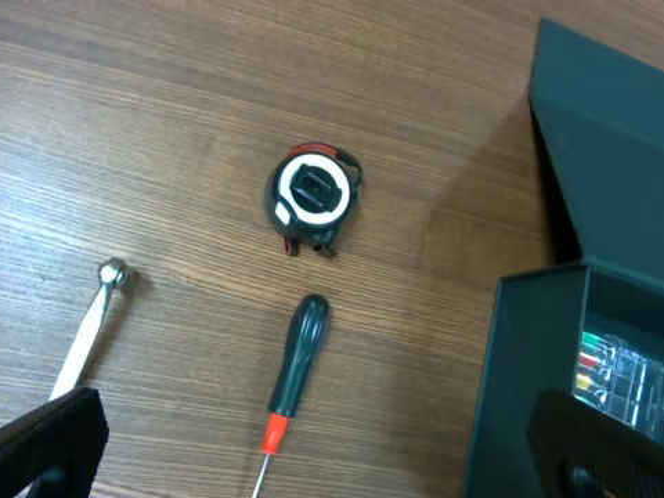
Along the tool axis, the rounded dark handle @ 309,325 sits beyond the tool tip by 0.158 metres.
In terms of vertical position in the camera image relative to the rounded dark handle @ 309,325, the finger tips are further down.
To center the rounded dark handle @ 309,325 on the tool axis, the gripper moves 0.006 metres left and 0.092 metres down.
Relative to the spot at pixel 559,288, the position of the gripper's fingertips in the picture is lower.
